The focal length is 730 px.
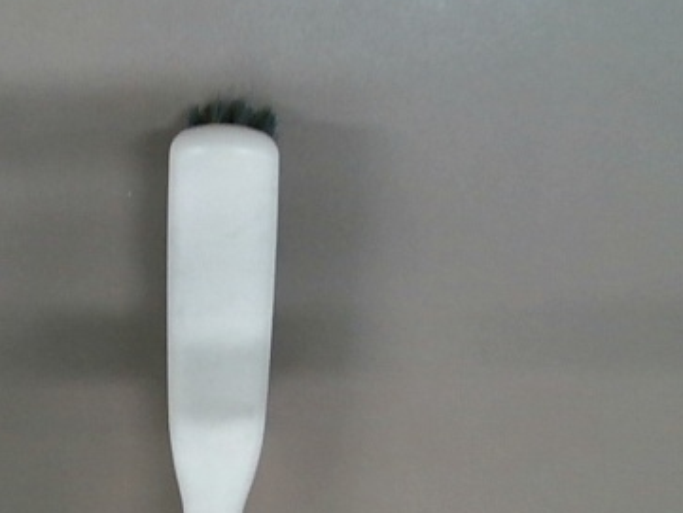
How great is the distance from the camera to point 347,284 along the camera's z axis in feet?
1.02

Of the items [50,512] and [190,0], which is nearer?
[190,0]

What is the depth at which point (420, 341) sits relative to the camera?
0.32 meters

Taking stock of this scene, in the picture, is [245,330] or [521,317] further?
[521,317]

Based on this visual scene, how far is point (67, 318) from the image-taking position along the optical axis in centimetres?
30.3

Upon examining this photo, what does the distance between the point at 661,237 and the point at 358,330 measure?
0.13m

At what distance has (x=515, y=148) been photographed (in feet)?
1.00

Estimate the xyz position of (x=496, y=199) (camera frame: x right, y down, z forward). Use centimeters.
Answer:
(6.2, -2.3, 30.9)

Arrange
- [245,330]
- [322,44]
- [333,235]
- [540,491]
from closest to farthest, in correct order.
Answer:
[245,330]
[322,44]
[333,235]
[540,491]

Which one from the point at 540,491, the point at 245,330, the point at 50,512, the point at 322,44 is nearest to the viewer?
the point at 245,330

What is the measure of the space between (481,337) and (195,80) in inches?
6.36

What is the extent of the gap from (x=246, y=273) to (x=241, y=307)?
0.042ft

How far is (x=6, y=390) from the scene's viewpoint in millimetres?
309

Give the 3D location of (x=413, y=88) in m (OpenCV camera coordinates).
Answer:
(0.027, -0.065, 0.293)

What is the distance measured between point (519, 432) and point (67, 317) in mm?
208

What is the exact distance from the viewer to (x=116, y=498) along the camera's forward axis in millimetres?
329

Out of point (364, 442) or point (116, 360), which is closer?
point (116, 360)

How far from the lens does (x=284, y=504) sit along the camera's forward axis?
0.34m

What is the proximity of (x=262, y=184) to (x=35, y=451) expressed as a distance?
17.3cm

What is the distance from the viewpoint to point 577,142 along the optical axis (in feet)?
1.00

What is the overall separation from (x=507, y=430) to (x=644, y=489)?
2.88 inches

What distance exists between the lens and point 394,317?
0.32m

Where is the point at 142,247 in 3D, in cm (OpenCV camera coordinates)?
(-8.3, -0.4, 29.8)
